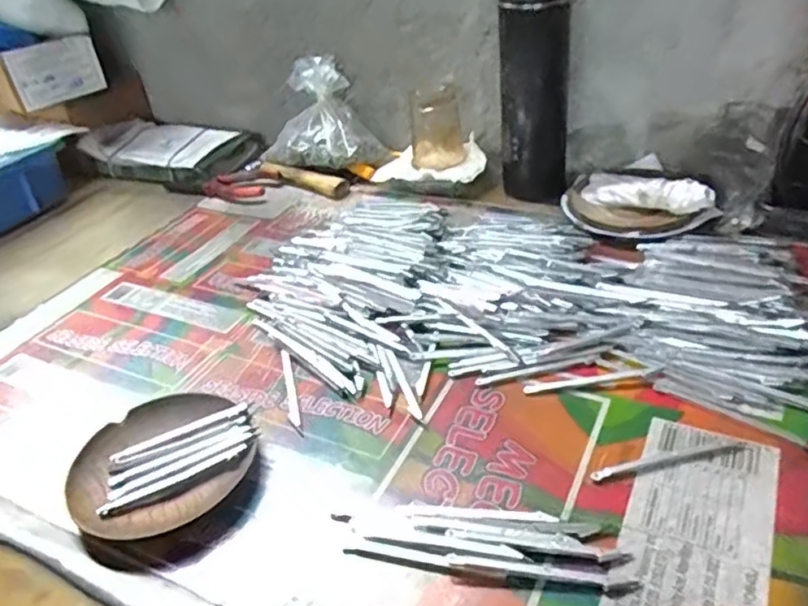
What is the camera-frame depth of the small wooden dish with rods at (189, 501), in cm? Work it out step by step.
Edge pixels: (66, 505), (233, 403)
Real span across the line of sight ≈ 12.6 cm
Span in the image = √((233 - 66)² + (505 - 403)²) = 196 px
Focal length ≈ 650 px
Depth = focal length × real span / span in the image = 650 × 12.6 / 196 = 41.8 cm
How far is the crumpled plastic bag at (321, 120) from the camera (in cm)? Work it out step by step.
Edge pixels: (264, 152), (391, 152)
Real span across the line of sight ≈ 14.8 cm
Span in the image = 391 - 264 = 127 px
Depth = focal length × real span / span in the image = 650 × 14.8 / 127 = 75.7 cm
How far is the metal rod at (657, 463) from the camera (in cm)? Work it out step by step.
Edge pixels: (590, 477), (740, 442)
Real span across the line of sight ≈ 9.1 cm
Span in the image = √((740 - 590)² + (477 - 442)²) = 154 px
Depth = focal length × real span / span in the image = 650 × 9.1 / 154 = 38.4 cm
